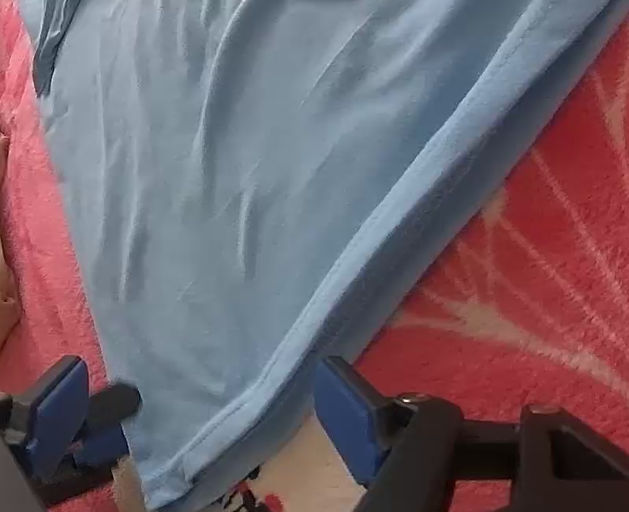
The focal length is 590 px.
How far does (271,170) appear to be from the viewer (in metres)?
0.237

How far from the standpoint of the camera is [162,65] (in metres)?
0.309

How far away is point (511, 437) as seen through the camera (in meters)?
0.092

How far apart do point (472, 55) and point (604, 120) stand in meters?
0.048

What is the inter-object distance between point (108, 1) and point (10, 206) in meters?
0.223

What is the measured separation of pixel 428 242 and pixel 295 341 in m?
0.065

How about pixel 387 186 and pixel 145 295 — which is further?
pixel 145 295

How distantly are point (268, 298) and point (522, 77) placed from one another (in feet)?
0.419

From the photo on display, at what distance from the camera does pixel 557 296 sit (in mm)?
149

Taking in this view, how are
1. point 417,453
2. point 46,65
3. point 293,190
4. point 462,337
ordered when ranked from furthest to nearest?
1. point 46,65
2. point 293,190
3. point 462,337
4. point 417,453

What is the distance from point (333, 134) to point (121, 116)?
7.24 inches

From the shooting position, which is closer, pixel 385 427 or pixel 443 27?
pixel 385 427

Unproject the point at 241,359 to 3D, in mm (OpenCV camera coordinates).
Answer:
(-29, 43, 240)

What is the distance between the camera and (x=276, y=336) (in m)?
0.226

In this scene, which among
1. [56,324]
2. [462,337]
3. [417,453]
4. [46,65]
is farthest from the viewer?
[46,65]

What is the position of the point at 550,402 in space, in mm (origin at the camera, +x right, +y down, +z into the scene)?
(65, 38, 146)

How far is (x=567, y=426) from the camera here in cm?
9.0

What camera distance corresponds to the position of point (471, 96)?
167mm

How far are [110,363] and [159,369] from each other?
54 millimetres

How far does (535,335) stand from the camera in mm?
152

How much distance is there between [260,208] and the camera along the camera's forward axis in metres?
0.239

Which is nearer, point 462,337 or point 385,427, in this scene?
point 385,427

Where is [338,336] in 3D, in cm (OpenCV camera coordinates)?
(0.9, 2.8, 20.3)
